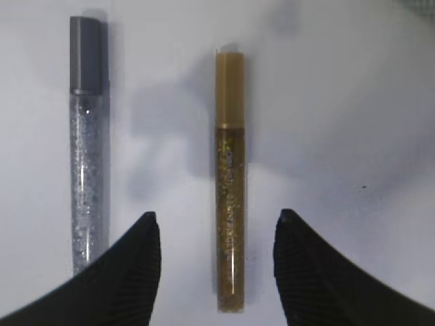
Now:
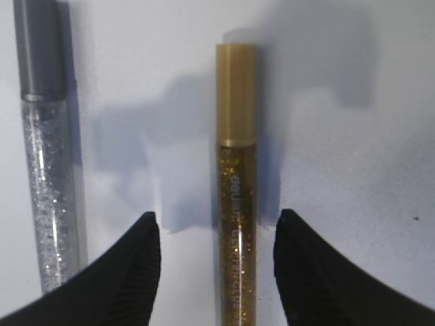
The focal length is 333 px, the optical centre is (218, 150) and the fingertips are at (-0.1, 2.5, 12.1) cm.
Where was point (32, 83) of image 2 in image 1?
[79, 80]
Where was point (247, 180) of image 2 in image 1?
[238, 155]
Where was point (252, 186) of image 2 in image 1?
[241, 160]
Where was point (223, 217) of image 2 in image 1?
[220, 184]
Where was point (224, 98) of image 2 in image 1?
[221, 93]
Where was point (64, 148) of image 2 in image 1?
[99, 133]
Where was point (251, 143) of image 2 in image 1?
[241, 127]
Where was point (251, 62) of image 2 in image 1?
[241, 66]
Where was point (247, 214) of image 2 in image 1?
[237, 182]
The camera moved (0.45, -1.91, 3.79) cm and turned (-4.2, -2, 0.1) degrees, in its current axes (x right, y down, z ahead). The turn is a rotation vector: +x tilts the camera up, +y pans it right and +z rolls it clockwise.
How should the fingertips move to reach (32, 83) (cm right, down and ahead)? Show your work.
Same point in image 1: (79, 80)
Lens distortion: small
Without the rotation = (79, 80) rotated by (4.2, 2, -0.1) degrees = (90, 55)
Parallax in x = 90 - 32 = 58 px
Pixels from centre = 90 - 218 = -128 px
Depth = (focal length * move right - pixels from centre * move ahead) / parallax = (333 * 0.45 - (-128) * 3.79) / 58 = (149.85 - (-485.12)) / 58 = 634.97 / 58 = 10.9 cm
Right of the camera = (x - centre x) * depth / focal length = (32 - 218) * 10.9 / 333 = -6.1 cm
Down from the camera = (y - centre y) * depth / focal length = (83 - 150) * 10.9 / 333 = -2.2 cm
Offset = (right, down, depth) - fingertips = (-6.1, -2.2, 10.9) - (-0.1, 2.5, 12.1) = (-6.0, -4.7, -1.2) cm
Between the fingers? no
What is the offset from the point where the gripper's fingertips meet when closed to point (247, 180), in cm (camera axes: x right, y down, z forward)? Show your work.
Same point in image 1: (238, 155)
Lens distortion: small
Without the rotation = (238, 155) rotated by (4.2, 2, -0.1) degrees = (250, 131)
Parallax in y = 131 - 180 = -49 px
Pixels from centre = 131 - 150 = -19 px
Depth = (focal length * move down - pixels from centre * move ahead) / parallax = (333 * (-1.91) - (-19) * 3.79) / (-49) = (-636.03 - (-72.01)) / (-49) = -564.02 / (-49) = 11.5 cm
Right of the camera = (x - centre x) * depth / focal length = (247 - 218) * 11.5 / 333 = 1.0 cm
Down from the camera = (y - centre y) * depth / focal length = (180 - 150) * 11.5 / 333 = 1.0 cm
Offset = (right, down, depth) - fingertips = (1.0, 1.0, 11.5) - (-0.1, 2.5, 12.1) = (1.1, -1.5, -0.6) cm
Between the fingers? maybe
